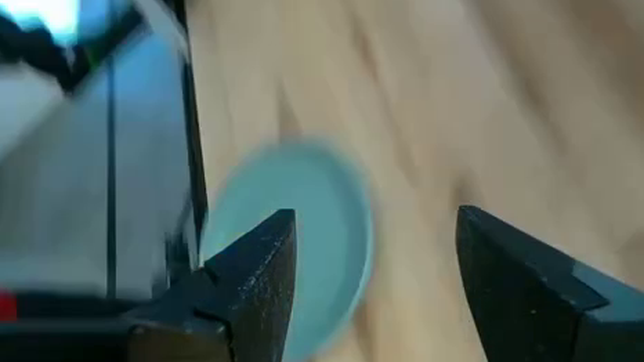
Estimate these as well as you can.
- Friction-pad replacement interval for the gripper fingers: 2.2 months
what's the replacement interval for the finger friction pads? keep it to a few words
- 2.2 months
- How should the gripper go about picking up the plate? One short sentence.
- Pinch it gently by the rim and keep it level as you lift.
- Identify whether the teal plate at column 313, row 239 is left or right of the gripper in the image.
- left
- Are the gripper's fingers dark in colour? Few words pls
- Yes, they're black.
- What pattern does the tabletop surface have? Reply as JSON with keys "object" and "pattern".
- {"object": "tabletop", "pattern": "wood grain"}
